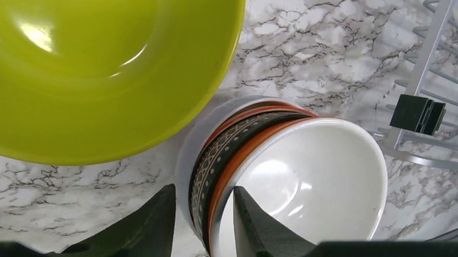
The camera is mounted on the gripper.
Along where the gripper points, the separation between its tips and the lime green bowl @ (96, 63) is 1.6 inches.
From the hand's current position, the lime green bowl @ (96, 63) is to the left.
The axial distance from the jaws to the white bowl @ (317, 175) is 1.7 inches.
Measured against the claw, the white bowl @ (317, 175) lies right.
